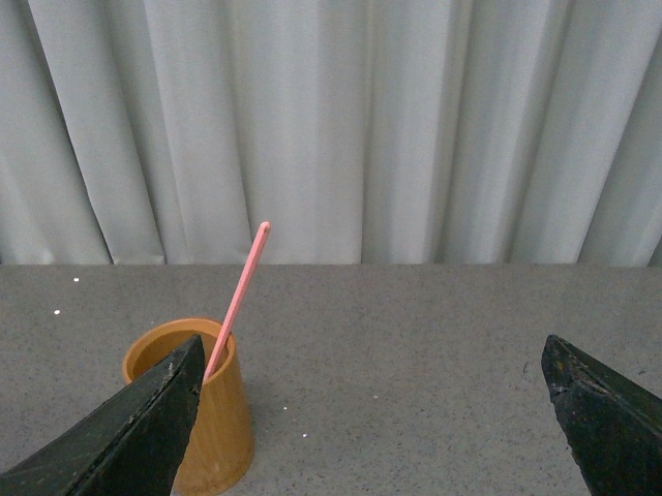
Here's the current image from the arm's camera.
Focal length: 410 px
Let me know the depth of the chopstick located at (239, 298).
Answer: approximately 31.0 cm
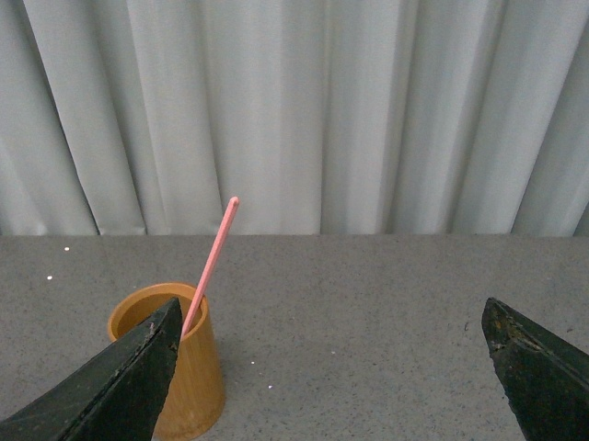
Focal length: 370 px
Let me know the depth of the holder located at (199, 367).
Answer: approximately 31.2 cm
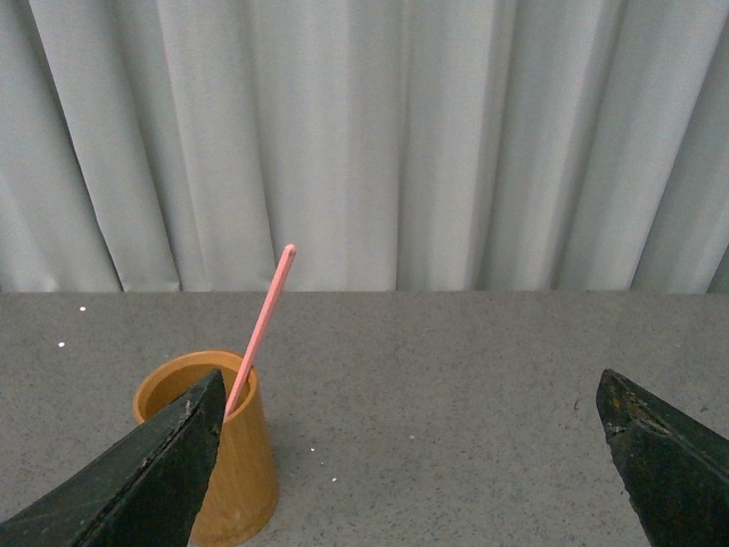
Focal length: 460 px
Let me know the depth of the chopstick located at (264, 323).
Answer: approximately 31.1 cm
